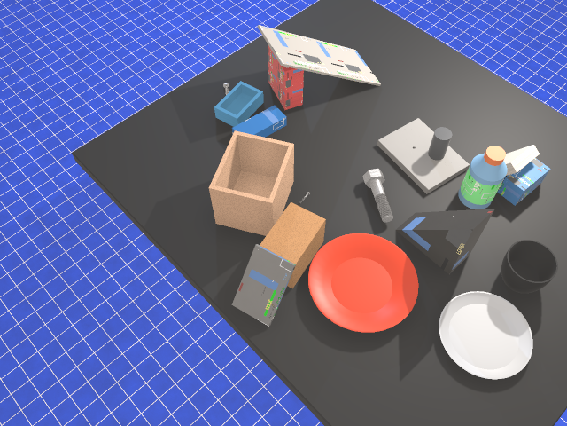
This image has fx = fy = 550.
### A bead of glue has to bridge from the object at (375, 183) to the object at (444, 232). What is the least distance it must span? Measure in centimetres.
1.7

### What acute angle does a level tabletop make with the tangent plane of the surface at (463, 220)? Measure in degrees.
50

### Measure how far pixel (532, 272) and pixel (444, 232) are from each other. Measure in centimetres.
17.5

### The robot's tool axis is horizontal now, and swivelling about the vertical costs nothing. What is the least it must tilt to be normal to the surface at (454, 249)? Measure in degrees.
0

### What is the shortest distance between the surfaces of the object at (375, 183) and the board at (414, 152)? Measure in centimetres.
4.4

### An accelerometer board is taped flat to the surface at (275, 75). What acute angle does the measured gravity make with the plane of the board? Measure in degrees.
0

